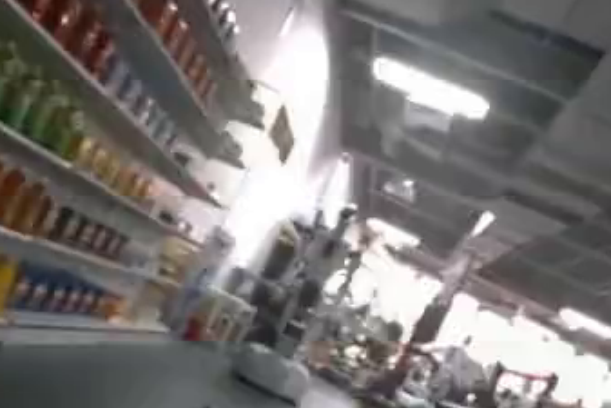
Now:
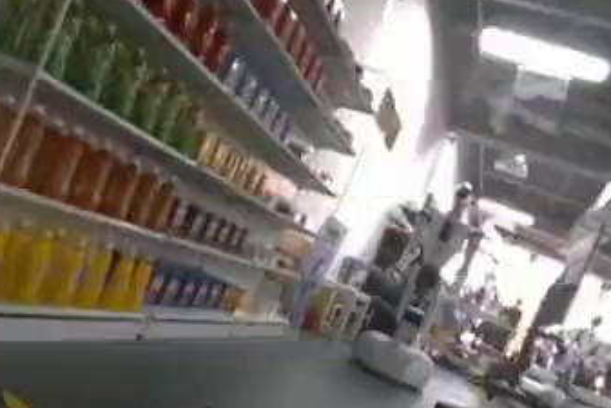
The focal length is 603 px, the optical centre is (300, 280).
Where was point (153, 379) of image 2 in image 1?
[5, 390]
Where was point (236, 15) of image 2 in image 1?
[120, 18]
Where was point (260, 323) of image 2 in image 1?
[137, 331]
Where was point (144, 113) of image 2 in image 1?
[12, 109]
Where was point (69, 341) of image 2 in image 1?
out of view
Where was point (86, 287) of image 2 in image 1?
out of view
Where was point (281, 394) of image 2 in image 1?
[150, 406]
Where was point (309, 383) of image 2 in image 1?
[181, 395]
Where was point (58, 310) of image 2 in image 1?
out of view
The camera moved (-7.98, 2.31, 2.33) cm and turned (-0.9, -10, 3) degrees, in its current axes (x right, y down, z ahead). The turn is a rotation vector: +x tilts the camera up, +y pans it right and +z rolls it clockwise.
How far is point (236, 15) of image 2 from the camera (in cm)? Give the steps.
Same point in image 1: (120, 18)
Lens distortion: small
With the camera's turn undone = (120, 18) rotated by (0.9, 10, -3) degrees = (216, 24)
Disparity in x = 216 − 236 = -20 px
Pixels from centre = 216 − 300 = -84 px
Depth = (focal length × move right − pixels from centre × move ahead) / disparity = (603 × (-7.98) − (-84) × 2.33) / (-20) = (-4811.94 − (-195.72)) / (-20) = -4616.22 / (-20) = 230.8 cm
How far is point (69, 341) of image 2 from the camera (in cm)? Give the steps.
Same point in image 1: out of view, so can't triangulate
Estimated depth ≈ 206.9 cm
